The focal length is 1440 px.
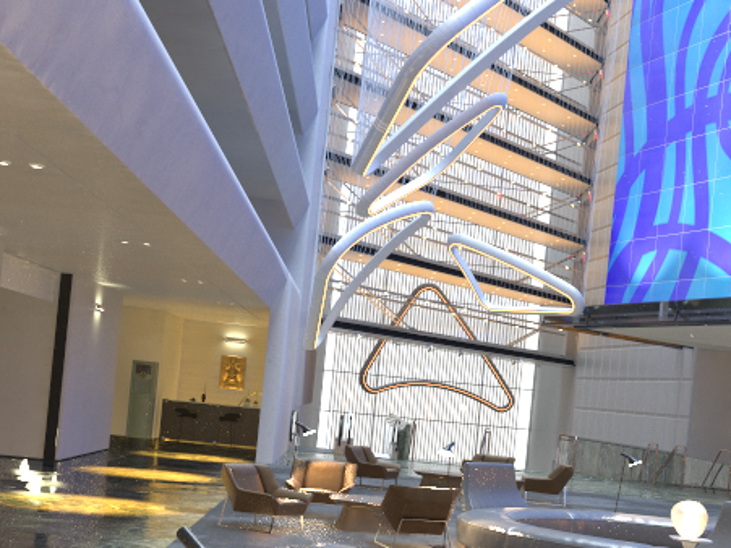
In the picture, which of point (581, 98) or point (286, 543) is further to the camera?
point (581, 98)

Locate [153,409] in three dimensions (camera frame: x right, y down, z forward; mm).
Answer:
(-5673, 3642, 38698)

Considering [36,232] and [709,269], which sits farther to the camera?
[709,269]

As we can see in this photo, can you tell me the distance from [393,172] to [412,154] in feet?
1.82

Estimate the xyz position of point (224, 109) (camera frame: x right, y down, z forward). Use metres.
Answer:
(-2.58, -3.01, 27.02)

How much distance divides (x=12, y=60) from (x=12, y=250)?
14.8 m

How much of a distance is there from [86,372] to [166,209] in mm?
14262

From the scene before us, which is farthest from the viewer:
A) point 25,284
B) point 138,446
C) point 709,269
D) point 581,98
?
point 581,98

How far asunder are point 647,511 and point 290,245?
598 inches

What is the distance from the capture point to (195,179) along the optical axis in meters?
15.2

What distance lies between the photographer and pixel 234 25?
18421 mm

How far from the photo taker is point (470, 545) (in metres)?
16.9

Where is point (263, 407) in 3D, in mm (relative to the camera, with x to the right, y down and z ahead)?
(-2262, 2980, 31970)

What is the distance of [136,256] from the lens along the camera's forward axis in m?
21.5

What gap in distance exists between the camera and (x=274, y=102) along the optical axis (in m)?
24.6

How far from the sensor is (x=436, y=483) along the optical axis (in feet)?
88.0

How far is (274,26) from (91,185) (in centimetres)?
1763

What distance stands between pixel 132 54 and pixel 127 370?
29413mm

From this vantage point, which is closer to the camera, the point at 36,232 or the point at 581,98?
the point at 36,232

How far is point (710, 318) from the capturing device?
3305cm

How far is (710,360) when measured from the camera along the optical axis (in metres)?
46.3

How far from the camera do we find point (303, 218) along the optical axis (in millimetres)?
39437

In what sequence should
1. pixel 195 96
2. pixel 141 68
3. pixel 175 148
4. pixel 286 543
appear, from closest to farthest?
pixel 141 68
pixel 175 148
pixel 286 543
pixel 195 96
